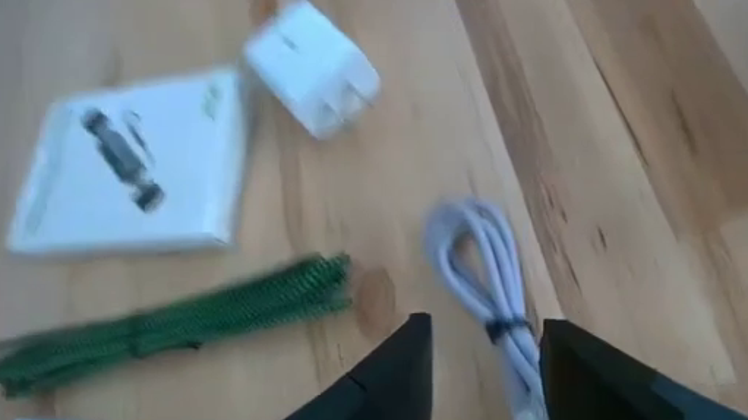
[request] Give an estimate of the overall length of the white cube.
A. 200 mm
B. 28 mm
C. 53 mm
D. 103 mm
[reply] C
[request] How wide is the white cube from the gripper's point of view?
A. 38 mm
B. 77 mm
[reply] A
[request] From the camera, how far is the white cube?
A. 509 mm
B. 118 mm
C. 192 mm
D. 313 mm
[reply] C
